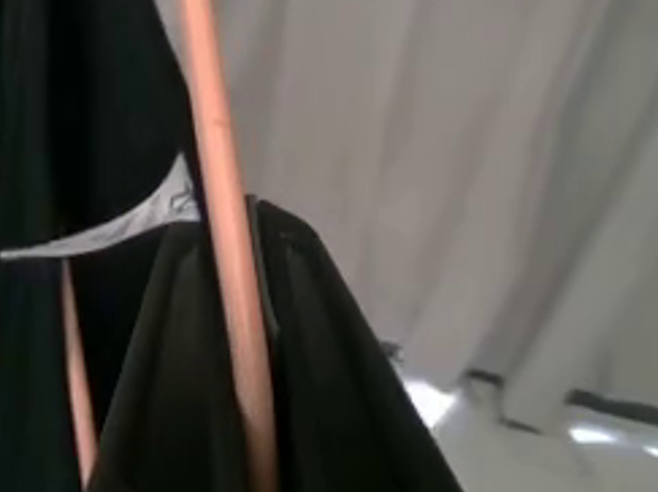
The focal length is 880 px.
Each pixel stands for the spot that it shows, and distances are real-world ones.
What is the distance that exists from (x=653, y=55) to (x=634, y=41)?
0.97 inches

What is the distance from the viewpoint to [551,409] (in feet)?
4.476

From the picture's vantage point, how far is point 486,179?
3.985ft

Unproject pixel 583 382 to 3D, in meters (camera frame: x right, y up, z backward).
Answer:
(0.369, -0.205, -1.407)

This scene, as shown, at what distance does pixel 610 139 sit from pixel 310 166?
382 millimetres

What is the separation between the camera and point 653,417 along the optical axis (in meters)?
1.432

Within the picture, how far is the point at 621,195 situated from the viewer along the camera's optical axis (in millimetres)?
1127

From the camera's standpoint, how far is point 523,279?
4.119 ft

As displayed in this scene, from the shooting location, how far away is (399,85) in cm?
114.2

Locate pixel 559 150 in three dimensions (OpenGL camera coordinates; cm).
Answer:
(27.0, 11.7, -114.0)

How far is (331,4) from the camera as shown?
1073 mm

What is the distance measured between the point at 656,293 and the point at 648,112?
1.003ft

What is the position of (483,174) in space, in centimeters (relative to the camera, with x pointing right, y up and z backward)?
(19.4, 9.5, -121.5)

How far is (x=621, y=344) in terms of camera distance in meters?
1.348

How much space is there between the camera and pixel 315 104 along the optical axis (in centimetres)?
118.0
